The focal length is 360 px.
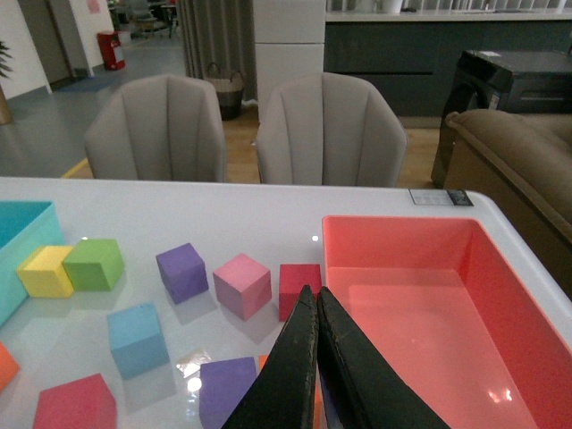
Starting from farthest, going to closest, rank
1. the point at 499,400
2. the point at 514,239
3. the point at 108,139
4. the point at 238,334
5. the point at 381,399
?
the point at 108,139, the point at 514,239, the point at 238,334, the point at 499,400, the point at 381,399

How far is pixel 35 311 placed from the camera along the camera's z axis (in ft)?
1.804

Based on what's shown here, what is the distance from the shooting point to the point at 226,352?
48.8cm

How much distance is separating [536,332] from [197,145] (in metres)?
0.929

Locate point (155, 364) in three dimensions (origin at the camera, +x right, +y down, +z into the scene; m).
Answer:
(-0.171, 0.190, 0.461)

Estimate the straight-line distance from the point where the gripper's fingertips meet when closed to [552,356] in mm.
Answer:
418

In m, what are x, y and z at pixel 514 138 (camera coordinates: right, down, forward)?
(0.823, -0.288, 1.273)

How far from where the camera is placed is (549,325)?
38.9 cm

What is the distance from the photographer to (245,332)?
51.6 cm

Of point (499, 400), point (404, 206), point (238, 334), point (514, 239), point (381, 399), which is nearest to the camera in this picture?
point (381, 399)

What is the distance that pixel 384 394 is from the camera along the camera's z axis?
6.3cm

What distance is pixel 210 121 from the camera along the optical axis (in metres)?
1.032

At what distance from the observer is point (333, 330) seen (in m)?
0.080

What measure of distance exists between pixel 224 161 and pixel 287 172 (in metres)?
0.210

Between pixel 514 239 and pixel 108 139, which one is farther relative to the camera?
pixel 108 139

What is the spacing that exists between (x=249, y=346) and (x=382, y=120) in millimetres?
761

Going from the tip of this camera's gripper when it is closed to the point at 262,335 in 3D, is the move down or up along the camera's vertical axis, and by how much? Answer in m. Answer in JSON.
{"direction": "down", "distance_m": 0.146}

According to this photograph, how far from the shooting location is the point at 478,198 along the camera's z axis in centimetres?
83.8

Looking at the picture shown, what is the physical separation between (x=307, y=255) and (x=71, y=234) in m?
0.484

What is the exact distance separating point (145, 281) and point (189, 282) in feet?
0.353

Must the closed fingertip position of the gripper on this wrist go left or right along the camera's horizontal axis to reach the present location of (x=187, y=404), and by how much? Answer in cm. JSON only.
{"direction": "left", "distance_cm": 12.7}

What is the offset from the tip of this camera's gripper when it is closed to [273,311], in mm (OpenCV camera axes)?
(-27, 121, 449)

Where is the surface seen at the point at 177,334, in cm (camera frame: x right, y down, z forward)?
(-15.8, 16.8, 51.4)

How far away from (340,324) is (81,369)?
508 millimetres

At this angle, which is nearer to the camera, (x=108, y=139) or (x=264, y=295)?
(x=264, y=295)

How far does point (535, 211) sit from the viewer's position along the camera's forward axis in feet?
3.578
